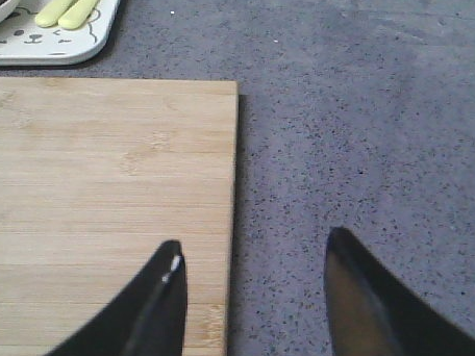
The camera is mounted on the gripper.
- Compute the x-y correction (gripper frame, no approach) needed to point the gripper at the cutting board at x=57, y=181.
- 0.126 metres left, then 0.073 metres down
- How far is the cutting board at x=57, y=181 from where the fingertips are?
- ~0.245 metres
